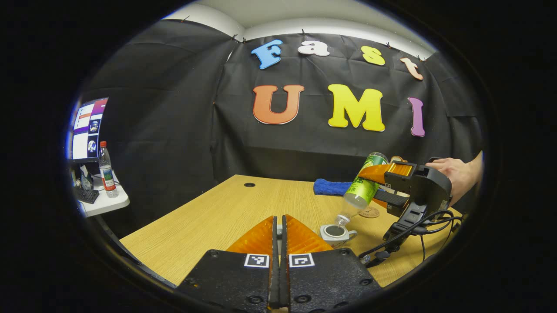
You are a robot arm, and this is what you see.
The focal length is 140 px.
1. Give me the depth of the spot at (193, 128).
Close to 718 millimetres.
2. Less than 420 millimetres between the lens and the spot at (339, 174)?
Nope
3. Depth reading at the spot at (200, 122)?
The camera is 752 millimetres from the spot at (200, 122).
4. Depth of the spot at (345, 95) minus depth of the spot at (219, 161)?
Something like -203 millimetres.
